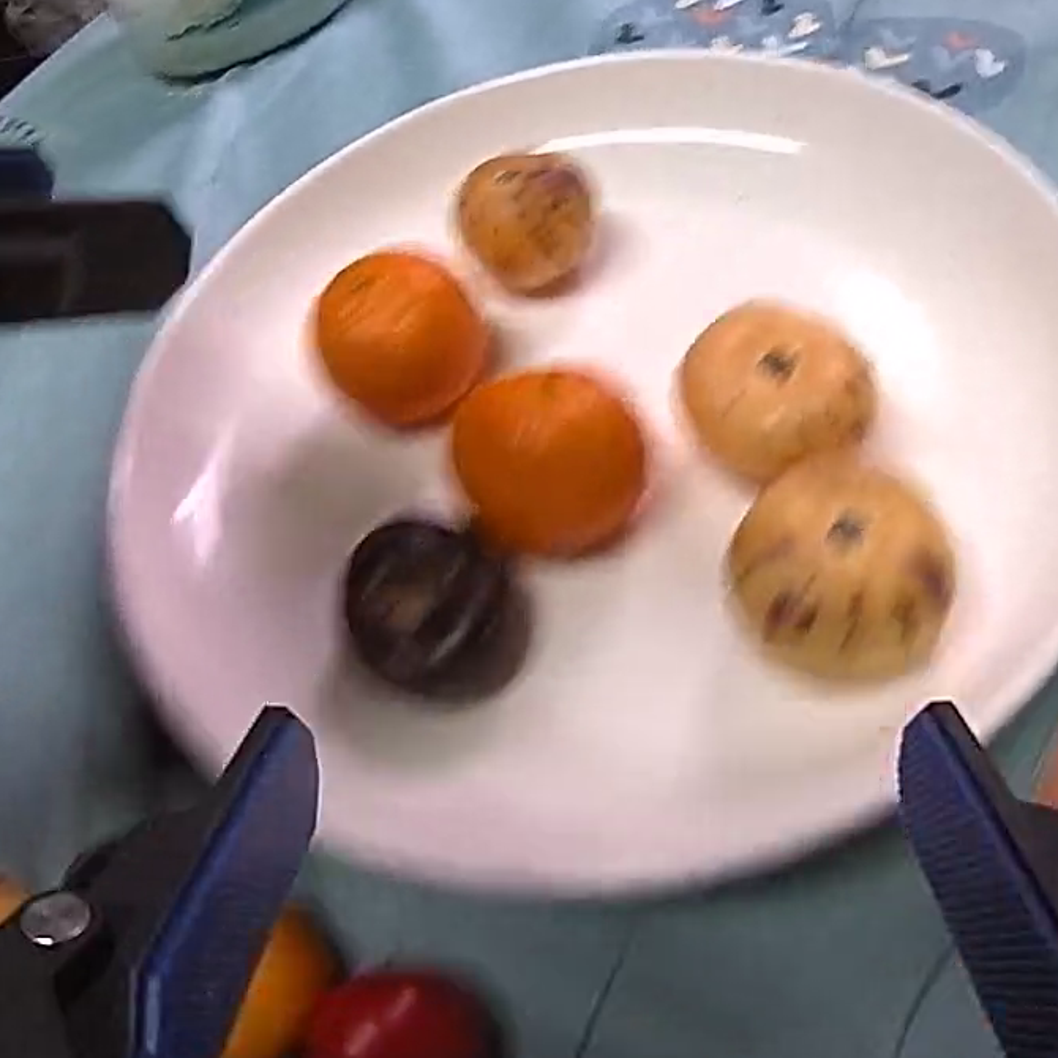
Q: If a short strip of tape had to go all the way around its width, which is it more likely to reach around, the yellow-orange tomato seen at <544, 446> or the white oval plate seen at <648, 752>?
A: the yellow-orange tomato
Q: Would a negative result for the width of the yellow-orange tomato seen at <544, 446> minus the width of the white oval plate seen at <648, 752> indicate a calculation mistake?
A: no
